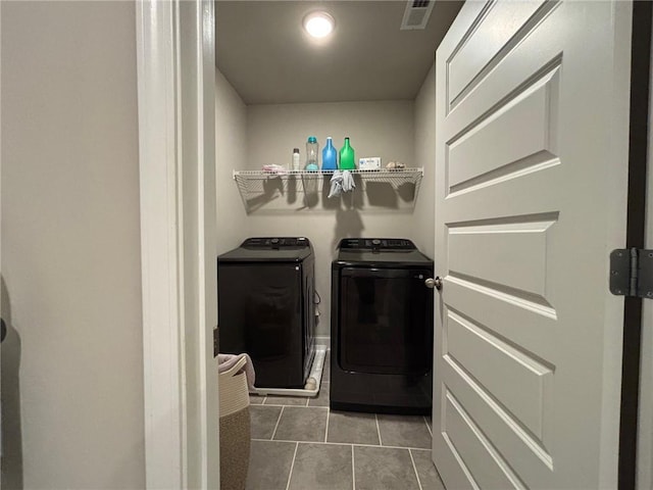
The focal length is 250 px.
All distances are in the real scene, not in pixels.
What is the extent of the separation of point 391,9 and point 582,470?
2.02 m

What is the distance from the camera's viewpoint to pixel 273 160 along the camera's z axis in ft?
8.38

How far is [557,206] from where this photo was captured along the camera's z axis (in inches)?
24.5

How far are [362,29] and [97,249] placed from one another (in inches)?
72.6

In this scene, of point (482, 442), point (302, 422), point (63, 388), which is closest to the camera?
point (63, 388)

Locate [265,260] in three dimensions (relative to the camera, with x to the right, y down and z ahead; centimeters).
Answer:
(-43, 11, 181)

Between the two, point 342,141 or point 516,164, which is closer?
point 516,164

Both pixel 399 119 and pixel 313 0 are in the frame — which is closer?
pixel 313 0

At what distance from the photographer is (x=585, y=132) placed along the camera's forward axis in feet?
1.82

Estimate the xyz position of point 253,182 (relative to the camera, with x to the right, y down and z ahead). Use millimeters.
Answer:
(-720, -619, 2500)

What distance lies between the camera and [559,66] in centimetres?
62

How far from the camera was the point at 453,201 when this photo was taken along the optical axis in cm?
111

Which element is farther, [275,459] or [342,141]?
[342,141]

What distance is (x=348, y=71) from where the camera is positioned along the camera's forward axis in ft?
6.56

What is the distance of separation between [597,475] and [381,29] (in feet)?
6.89

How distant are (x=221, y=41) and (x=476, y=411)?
243 cm

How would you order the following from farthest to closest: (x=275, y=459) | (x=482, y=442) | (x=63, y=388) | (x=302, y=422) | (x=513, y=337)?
(x=302, y=422), (x=275, y=459), (x=482, y=442), (x=513, y=337), (x=63, y=388)

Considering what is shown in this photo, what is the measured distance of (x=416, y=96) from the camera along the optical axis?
7.64ft

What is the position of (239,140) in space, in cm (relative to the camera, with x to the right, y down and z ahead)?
(-81, -98, 237)

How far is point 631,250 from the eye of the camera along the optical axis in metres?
0.51

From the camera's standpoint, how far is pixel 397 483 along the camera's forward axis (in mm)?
1212

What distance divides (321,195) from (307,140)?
54 centimetres

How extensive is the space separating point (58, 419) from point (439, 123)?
1644 mm
